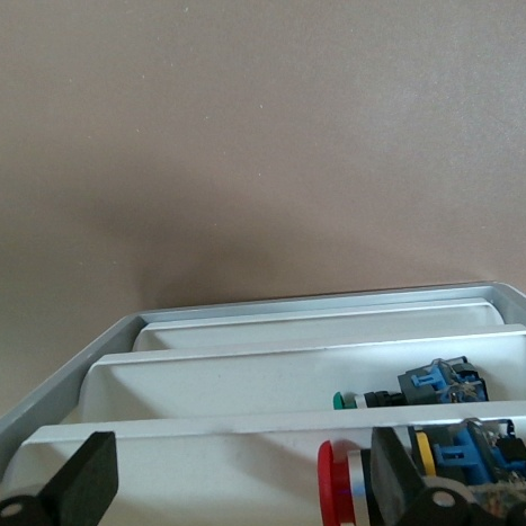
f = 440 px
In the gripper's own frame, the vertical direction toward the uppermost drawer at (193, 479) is down.
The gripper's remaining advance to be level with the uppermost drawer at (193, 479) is 2.4 centimeters.
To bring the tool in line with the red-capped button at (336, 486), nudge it right.
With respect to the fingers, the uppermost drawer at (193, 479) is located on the left.
